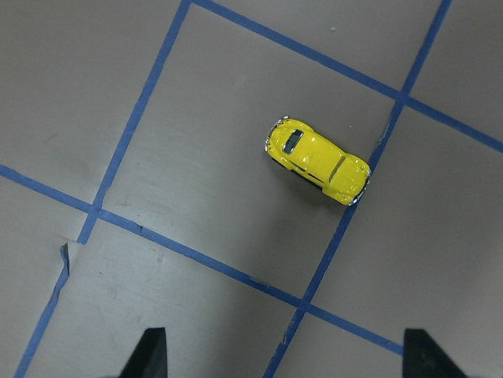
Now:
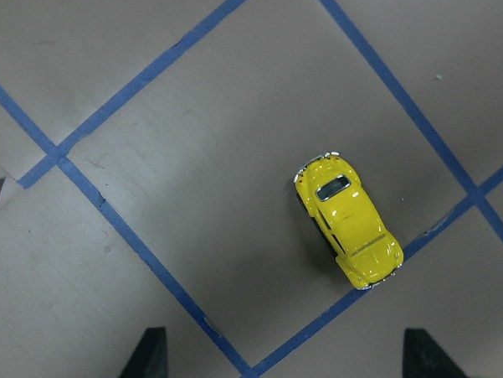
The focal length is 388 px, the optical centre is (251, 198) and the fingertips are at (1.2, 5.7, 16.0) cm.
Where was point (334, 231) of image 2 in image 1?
[308, 170]
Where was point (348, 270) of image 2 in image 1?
[334, 194]
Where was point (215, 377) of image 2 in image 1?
[279, 318]
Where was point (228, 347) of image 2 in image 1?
[277, 292]
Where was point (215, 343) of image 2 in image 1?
[267, 293]
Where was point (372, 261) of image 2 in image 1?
[347, 179]
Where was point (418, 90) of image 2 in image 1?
[323, 45]
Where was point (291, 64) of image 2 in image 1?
[226, 71]
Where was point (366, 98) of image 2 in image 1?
[289, 68]
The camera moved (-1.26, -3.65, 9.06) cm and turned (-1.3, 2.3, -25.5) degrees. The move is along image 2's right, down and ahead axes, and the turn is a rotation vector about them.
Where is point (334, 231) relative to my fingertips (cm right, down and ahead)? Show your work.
Match in image 1: (308, 170)
Lens distortion: small
Corrected for the turn = (308, 170) rotated by (1.3, -2.3, 25.5) degrees = (301, 185)
Parallax in y = 185 - 231 = -46 px
Pixels from centre = 185 - 198 = -13 px
Depth = (focal length * move down - pixels from centre * move ahead) / parallax = (388 * (-3.65) - (-13) * 9.06) / (-46) = (-1416.2 - (-117.78)) / (-46) = -1298.42 / (-46) = 28.2 cm
Right of the camera = (x - centre x) * depth / focal length = (334 - 251) * 28.2 / 388 = 6.0 cm
Down from the camera = (y - centre y) * depth / focal length = (231 - 198) * 28.2 / 388 = 2.4 cm
From the fingertips = (right, down, depth) - fingertips = (6.0, 2.4, 28.2) - (1.2, 5.7, 16.0) = (4.8, -3.3, 12.2) cm
Between the fingers? no
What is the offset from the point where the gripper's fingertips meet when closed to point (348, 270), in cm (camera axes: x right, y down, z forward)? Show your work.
Match in image 1: (334, 194)
Lens distortion: small
Corrected for the turn = (334, 194) rotated by (1.3, -2.3, 25.5) degrees = (314, 218)
Parallax in y = 218 - 270 = -52 px
Pixels from centre = 218 - 198 = 20 px
Depth = (focal length * move down - pixels from centre * move ahead) / parallax = (388 * (-3.65) - 20 * 9.06) / (-52) = (-1416.2 - 181.2) / (-52) = -1597.4 / (-52) = 30.7 cm
Right of the camera = (x - centre x) * depth / focal length = (348 - 251) * 30.7 / 388 = 7.7 cm
Down from the camera = (y - centre y) * depth / focal length = (270 - 198) * 30.7 / 388 = 5.7 cm
From the fingertips = (right, down, depth) - fingertips = (7.7, 5.7, 30.7) - (1.2, 5.7, 16.0) = (6.5, 0.0, 14.7) cm
Between the fingers? no
